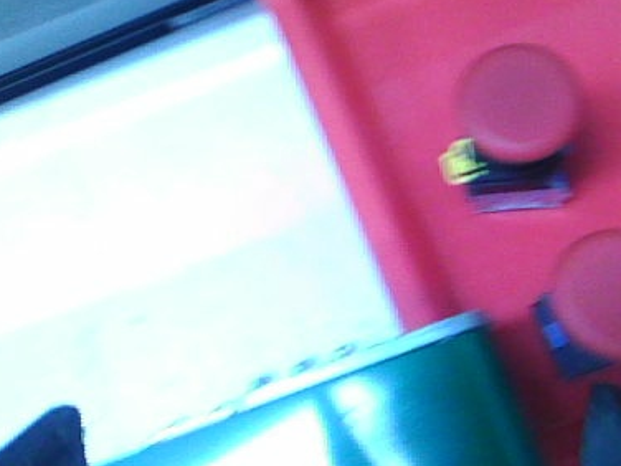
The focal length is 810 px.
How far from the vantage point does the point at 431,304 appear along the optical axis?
0.28 m

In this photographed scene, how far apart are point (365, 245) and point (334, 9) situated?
0.348 feet

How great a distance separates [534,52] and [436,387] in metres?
0.11

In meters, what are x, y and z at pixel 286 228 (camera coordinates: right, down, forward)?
(-0.010, -0.002, 0.335)

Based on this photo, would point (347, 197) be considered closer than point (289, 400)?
No

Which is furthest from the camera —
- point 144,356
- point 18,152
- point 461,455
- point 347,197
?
point 18,152

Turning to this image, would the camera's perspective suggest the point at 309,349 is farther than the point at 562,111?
Yes

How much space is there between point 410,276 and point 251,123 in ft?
0.35

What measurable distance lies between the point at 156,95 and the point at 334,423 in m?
0.18

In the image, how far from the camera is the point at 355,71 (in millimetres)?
342

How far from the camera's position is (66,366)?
33.8 centimetres

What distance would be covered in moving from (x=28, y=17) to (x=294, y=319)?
155 millimetres

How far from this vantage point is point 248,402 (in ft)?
0.81

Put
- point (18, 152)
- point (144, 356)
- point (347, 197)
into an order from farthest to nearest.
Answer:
1. point (18, 152)
2. point (144, 356)
3. point (347, 197)

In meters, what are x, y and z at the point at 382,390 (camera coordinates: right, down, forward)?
(0.021, 0.047, 0.241)

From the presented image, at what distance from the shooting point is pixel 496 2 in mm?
343

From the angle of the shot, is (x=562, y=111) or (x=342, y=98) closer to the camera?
(x=562, y=111)

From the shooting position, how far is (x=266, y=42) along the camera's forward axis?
35.9cm

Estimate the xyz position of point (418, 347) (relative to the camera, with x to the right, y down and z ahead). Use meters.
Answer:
(0.032, 0.034, 0.241)

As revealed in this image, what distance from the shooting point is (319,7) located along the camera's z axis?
0.34m

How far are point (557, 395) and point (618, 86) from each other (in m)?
0.13

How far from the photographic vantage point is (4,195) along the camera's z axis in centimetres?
36.3

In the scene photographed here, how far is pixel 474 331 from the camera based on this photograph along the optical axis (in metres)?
0.24
